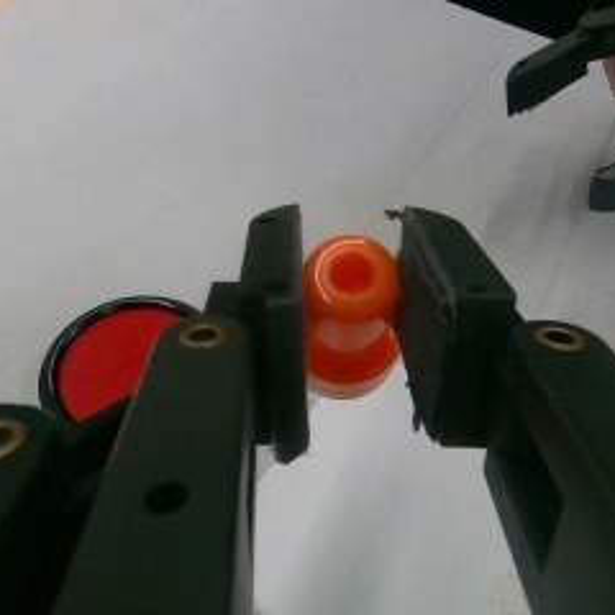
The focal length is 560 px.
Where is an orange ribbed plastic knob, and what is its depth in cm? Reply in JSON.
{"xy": [352, 278], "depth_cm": 11.1}
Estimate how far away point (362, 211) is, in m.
0.289
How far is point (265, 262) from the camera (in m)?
0.092
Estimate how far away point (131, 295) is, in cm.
23.9
